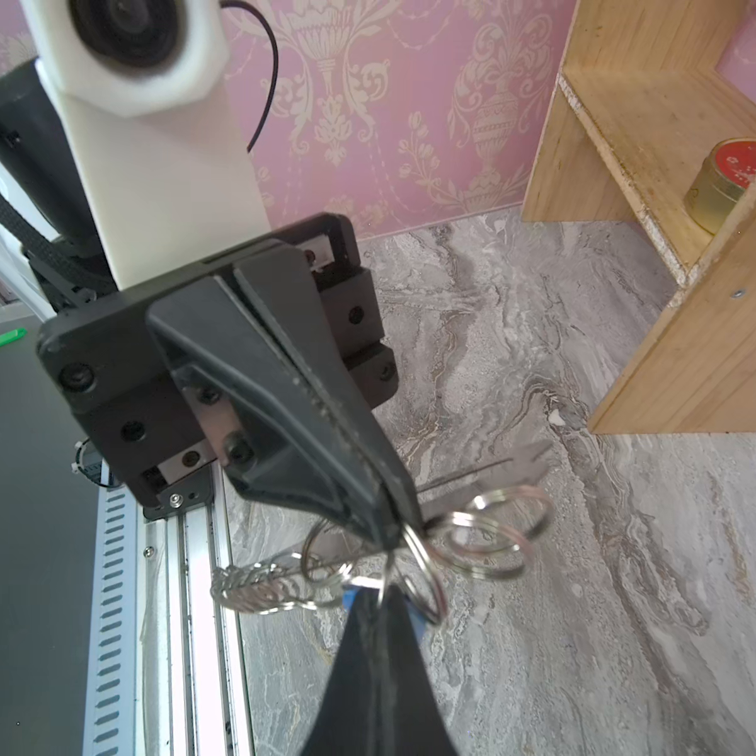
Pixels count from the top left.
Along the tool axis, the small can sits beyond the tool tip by 316 millimeters.
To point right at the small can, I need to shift 296 millimeters to the right and 69 millimeters up.
